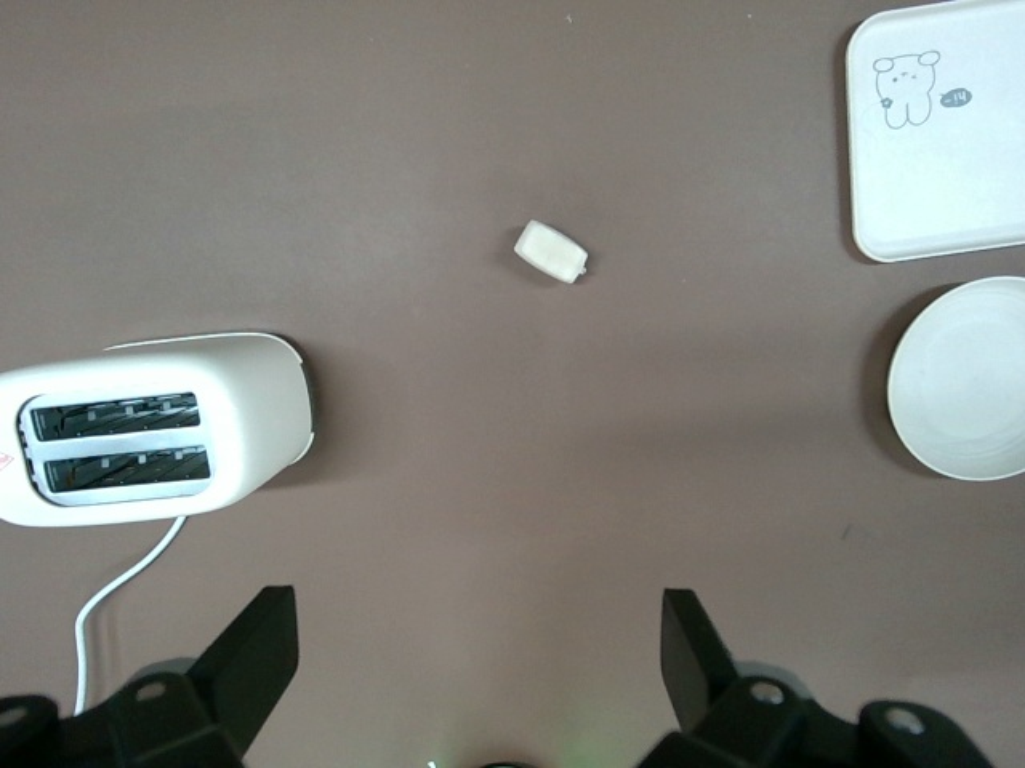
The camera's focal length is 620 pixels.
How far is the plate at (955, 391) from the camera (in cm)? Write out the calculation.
True span ≈ 18.8 cm
Edge pixels: (956, 288), (956, 477)
Span in pixels = 477 − 288 = 189 px
Distance = focal length × true span / span in pixels = 620 × 18.8 / 189 = 61.7 cm
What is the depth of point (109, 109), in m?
0.58
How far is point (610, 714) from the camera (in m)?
0.68
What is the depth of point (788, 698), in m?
0.10
